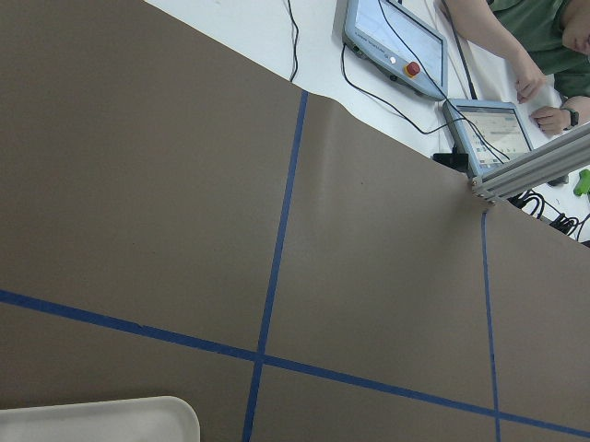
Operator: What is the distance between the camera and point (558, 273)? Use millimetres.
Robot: 858mm from the camera.
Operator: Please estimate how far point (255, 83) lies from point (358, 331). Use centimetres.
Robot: About 36.6cm apart.
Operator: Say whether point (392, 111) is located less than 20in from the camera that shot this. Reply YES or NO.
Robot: NO
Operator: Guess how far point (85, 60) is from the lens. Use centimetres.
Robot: 48.1cm.
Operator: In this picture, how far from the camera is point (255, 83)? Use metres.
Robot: Approximately 0.602m.
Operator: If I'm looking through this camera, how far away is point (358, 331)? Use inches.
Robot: Roughly 21.8in.
